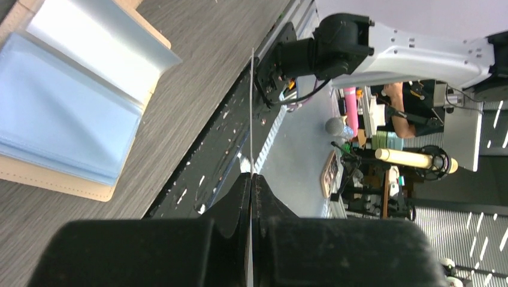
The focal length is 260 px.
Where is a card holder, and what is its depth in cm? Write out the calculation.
Location: (69, 121)
Edges: (40, 165), (76, 68)
Size in the image = sqrt((76 - 40)^2 + (165 - 68)^2) = 103 px
Physical size: about 7.0 cm
Distance from the camera = focal length * physical size / size in the image = 260 * 7.0 / 103 = 17.7 cm
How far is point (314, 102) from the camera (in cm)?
64.7
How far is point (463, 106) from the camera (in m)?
0.834
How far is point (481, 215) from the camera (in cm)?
344.3
